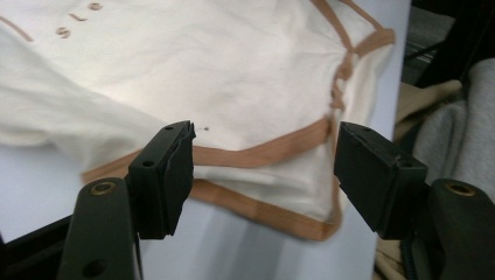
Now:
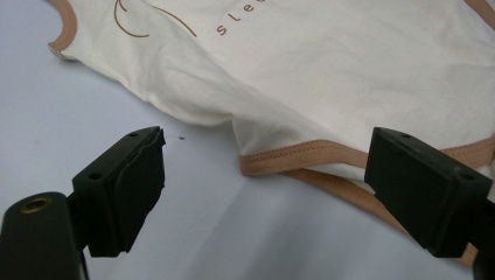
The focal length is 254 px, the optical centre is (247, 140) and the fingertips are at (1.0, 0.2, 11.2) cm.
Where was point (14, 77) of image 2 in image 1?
out of view
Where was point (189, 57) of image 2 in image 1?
[10, 67]
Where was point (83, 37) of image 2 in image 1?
out of view
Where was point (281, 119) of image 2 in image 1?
[112, 128]
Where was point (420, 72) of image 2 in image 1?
[269, 63]
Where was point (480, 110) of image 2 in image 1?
[315, 94]
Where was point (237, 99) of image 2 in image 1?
[59, 112]
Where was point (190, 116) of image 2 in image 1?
[11, 137]
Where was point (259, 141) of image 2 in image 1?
[93, 155]
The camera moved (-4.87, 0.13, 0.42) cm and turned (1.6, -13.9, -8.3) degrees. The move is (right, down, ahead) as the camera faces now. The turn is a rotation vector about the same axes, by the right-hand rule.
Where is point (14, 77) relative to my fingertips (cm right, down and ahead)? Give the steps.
In image 1: out of view, so can't triangulate
Estimated depth ~ 18.7 cm
Right of the camera ~ -17.3 cm
Down from the camera ~ -4.7 cm
From the fingertips = (right, down, depth) - fingertips = (-17.3, -4.7, 18.7) - (1.0, 0.2, 11.2) = (-18.3, -4.9, 7.5) cm
Between the fingers? no
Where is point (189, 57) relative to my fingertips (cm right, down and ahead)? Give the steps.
In image 1: (10, 67)
Lens distortion: small
With the camera's turn undone = (10, 67) rotated by (-1.6, 13.9, 8.3) degrees = (116, 62)
Shift in x = 116 - 189 = -73 px
Pixels from centre = 116 - 247 = -131 px
Depth = (focal length * move right - pixels from centre * move ahead) / shift = (254 * (-4.87) - (-131) * 0.42) / (-73) = (-1236.98 - (-55.02)) / (-73) = -1181.96 / (-73) = 16.2 cm
Right of the camera = (x - centre x) * depth / focal length = (189 - 247) * 16.2 / 254 = -3.7 cm
Down from the camera = (y - centre y) * depth / focal length = (57 - 140) * 16.2 / 254 = -5.3 cm
From the fingertips = (right, down, depth) - fingertips = (-3.7, -5.3, 16.2) - (1.0, 0.2, 11.2) = (-4.7, -5.5, 5.0) cm
Between the fingers? no
